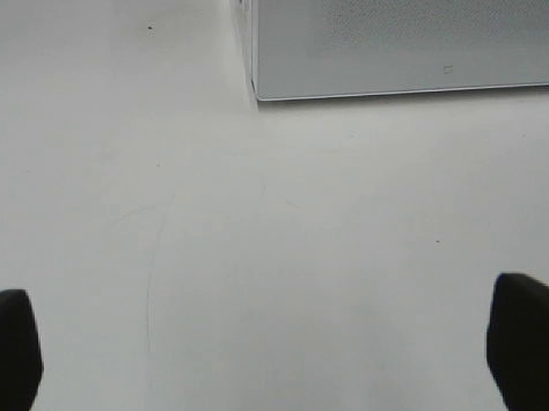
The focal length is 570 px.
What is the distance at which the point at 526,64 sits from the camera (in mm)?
552

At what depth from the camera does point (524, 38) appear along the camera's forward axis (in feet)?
1.74

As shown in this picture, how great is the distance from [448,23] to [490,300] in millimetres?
244

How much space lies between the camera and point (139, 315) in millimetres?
410

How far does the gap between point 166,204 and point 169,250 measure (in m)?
0.05

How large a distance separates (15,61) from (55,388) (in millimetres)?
370

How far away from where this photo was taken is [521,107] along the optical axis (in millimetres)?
567

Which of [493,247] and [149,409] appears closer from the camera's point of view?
[149,409]

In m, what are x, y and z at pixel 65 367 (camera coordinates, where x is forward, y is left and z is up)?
(0.384, 0.140, -0.108)

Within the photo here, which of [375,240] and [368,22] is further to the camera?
[368,22]

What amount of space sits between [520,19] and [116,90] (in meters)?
0.38

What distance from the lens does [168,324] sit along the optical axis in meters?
0.41

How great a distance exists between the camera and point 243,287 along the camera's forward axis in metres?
0.43

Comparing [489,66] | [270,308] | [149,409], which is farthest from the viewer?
[489,66]

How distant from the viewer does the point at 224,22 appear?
652 mm

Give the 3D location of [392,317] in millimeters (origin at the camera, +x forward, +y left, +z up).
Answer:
(414, -84, -81)

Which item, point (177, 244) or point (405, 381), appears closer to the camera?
point (405, 381)

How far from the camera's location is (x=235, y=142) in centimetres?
52.6

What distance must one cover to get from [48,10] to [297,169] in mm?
374

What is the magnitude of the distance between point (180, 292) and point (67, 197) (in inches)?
5.41

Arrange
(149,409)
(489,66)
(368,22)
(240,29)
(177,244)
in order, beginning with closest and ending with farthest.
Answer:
(149,409), (177,244), (368,22), (489,66), (240,29)

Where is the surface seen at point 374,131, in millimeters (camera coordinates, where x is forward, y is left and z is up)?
(540, -94, 70)

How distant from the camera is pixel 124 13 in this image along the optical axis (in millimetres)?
658
